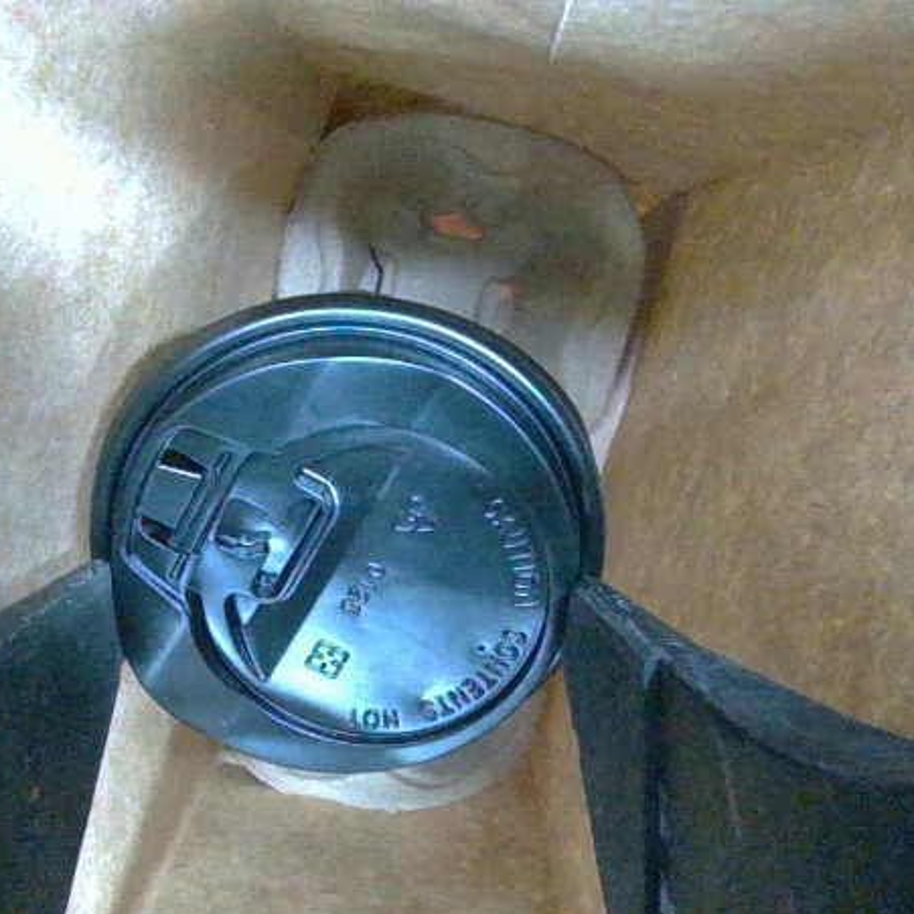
### Set the gripper width for the lid: how wide is it?
Around 7.9 cm across.

